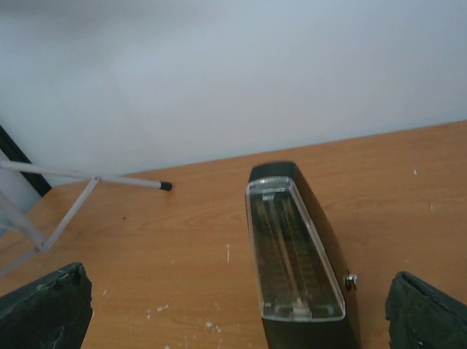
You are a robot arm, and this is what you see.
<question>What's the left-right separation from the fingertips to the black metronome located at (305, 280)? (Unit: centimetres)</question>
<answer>5.6 cm right</answer>
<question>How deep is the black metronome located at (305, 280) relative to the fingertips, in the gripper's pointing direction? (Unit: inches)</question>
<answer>4.8 in</answer>
